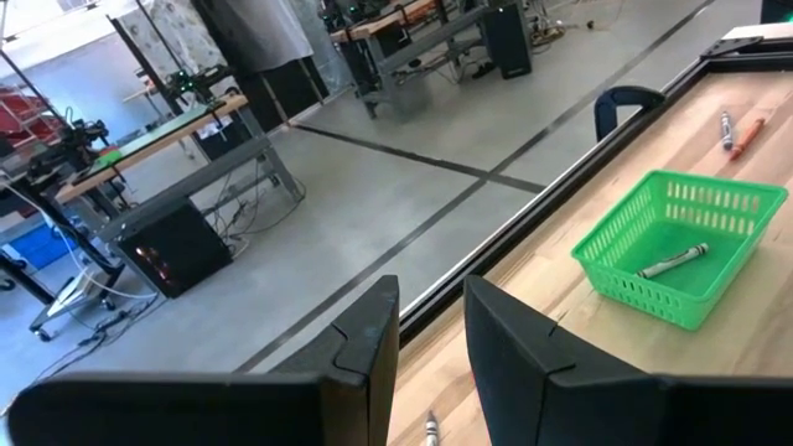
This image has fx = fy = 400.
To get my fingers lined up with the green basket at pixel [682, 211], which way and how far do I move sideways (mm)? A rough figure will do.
281 mm to the right.
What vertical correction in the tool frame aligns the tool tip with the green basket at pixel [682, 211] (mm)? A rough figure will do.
70 mm down.
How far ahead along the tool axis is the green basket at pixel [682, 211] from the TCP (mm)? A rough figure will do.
Approximately 296 mm.
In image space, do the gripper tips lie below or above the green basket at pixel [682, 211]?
Below.
